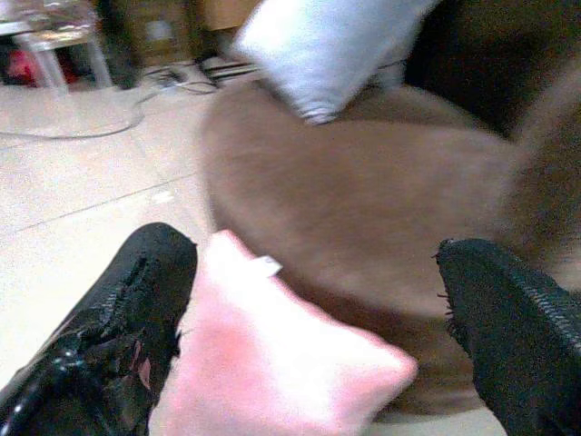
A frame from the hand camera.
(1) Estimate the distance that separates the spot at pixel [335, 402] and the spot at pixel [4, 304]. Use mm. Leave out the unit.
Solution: 846
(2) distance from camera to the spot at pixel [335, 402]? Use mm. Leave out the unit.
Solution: 363
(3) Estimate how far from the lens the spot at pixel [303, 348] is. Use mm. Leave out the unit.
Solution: 376
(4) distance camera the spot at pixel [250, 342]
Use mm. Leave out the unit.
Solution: 404
